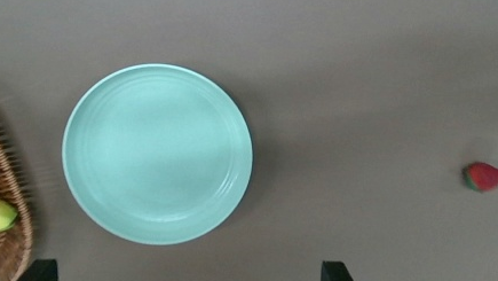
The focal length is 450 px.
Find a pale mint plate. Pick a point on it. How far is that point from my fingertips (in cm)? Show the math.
Where the fingertips would meet: at (190, 270), depth: about 16.4 cm
Pale mint plate: at (158, 151), depth: about 48.3 cm
Forward = object depth - fingertip depth = 48.3 - 16.4 = 31.9 cm
Right of the fingertips: about -5.5 cm
Down from the fingertips: about -0.8 cm
Straight-line distance = sqrt(forward^2 + right^2 + down^2) = sqrt(31.9^2 + (-5.5)^2 + (-0.8)^2) = 32.4 cm
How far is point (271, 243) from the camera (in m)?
0.514
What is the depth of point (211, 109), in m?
0.472
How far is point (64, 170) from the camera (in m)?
0.492
